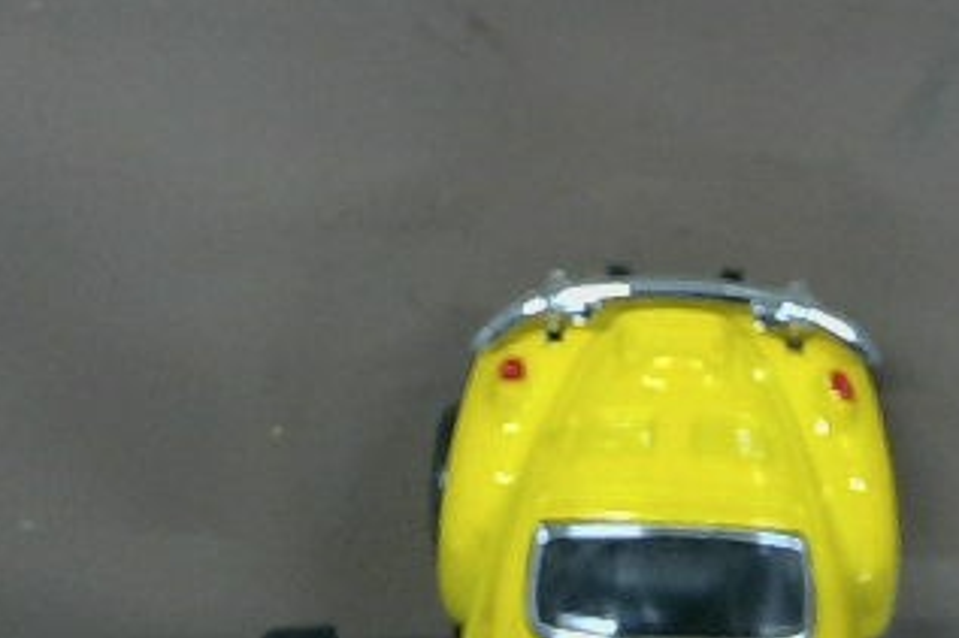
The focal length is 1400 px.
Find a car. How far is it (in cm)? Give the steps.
Location: (670, 521)
Opposite edges: (440, 577), (896, 577)
Apparent size = 896 − 440 = 456 px
Actual size ≈ 4.4 cm
Distance = focal length × actual size / apparent size = 1400 × 4.4 / 456 = 13.5 cm
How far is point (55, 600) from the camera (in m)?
0.165
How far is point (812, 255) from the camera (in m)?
0.154
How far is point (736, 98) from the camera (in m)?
0.151
